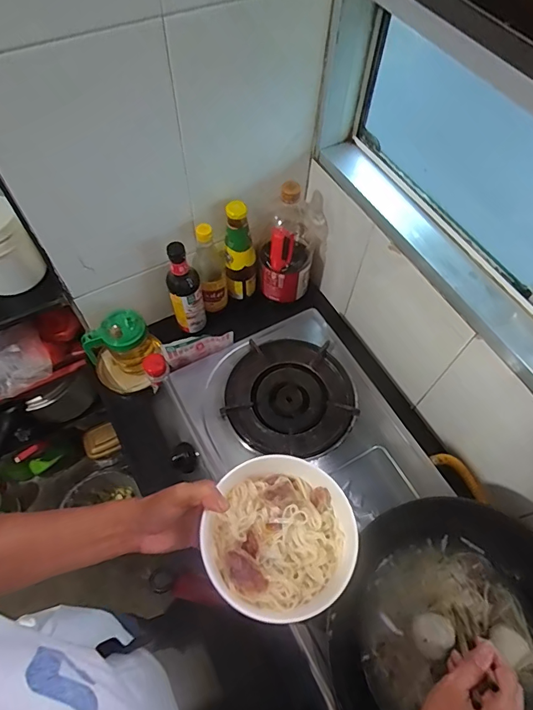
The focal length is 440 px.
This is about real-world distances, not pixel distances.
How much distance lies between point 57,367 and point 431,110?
1.016 meters

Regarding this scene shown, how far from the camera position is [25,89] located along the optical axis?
644 millimetres

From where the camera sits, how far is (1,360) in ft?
3.413

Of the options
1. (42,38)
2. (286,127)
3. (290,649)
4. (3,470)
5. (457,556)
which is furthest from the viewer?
(3,470)

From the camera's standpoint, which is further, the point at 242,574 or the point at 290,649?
the point at 290,649

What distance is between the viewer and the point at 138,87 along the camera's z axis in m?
0.696

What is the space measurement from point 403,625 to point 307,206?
2.503 ft

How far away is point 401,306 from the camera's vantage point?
0.871 m

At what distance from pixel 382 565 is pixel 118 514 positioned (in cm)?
38.5

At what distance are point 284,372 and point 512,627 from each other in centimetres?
50.4

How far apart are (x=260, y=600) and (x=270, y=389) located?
422mm

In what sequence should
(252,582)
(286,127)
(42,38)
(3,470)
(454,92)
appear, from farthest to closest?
(3,470), (286,127), (454,92), (42,38), (252,582)

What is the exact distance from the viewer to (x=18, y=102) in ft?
2.284

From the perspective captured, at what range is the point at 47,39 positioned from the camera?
50.1cm

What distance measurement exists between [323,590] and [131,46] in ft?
2.288

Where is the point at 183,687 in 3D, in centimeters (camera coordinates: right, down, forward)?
(-22.1, 88.9, 116.9)

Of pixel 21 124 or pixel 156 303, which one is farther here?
pixel 156 303

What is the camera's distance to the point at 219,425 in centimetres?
84.2

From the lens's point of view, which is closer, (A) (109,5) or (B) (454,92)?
(A) (109,5)

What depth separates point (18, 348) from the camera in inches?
40.80

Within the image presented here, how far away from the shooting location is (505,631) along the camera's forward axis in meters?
0.570

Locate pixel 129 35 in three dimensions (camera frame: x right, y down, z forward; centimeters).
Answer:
(-17.3, -40.4, 55.3)

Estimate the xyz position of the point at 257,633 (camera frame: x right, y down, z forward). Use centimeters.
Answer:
(-2.4, 76.8, 120.5)
